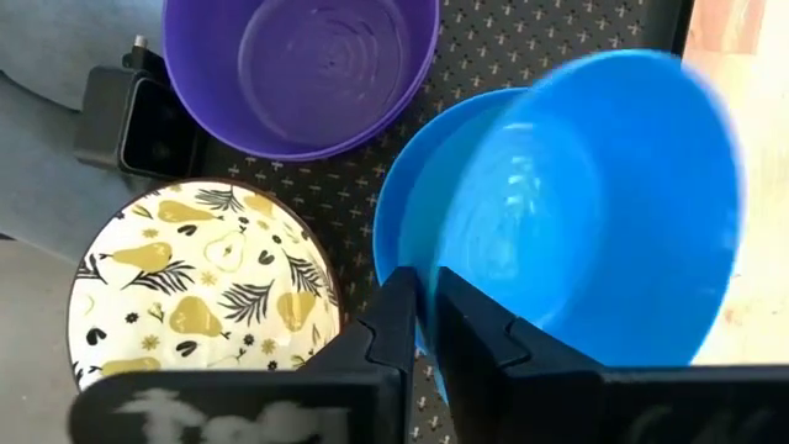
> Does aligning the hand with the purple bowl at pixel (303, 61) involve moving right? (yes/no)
No.
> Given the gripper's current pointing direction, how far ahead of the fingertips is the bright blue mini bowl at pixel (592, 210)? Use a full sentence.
Counting only the direction the gripper points, the bright blue mini bowl at pixel (592, 210) is ahead of the jaw tips by 4.9 cm.
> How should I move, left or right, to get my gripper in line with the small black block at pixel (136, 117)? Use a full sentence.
With the gripper as reference, the small black block at pixel (136, 117) sits to the left.
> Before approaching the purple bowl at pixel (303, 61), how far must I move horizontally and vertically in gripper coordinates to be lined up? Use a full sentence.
The gripper should go 5.7 cm to the left and 6.0 cm up.
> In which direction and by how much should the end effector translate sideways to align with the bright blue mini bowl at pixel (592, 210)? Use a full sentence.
Seen from the wrist camera, the bright blue mini bowl at pixel (592, 210) is offset from the fingertips by 6.6 cm to the right.
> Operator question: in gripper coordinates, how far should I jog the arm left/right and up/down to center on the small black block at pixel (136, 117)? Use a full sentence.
It's 12.3 cm to the left and 3.7 cm up in the gripper's frame.
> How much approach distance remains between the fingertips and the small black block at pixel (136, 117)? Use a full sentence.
The fingertips would come level with the small black block at pixel (136, 117) after a forward move of 8.3 cm.
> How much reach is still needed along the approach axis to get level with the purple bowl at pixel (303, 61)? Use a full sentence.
In the gripper's forward direction, the gap from the tips to the purple bowl at pixel (303, 61) measures 13.0 cm.
